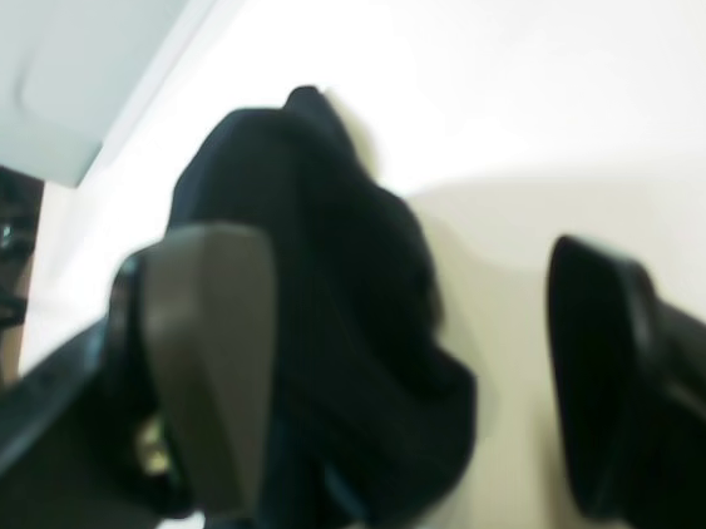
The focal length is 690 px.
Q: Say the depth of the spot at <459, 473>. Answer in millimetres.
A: 250 millimetres.
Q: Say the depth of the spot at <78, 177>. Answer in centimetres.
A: 87.8 centimetres.
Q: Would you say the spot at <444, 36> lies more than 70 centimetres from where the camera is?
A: No.
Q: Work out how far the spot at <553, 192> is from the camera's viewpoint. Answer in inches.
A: 10.5 inches.
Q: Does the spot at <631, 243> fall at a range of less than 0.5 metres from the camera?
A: Yes.
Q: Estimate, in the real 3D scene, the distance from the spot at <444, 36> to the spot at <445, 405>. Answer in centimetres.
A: 20.2 centimetres.
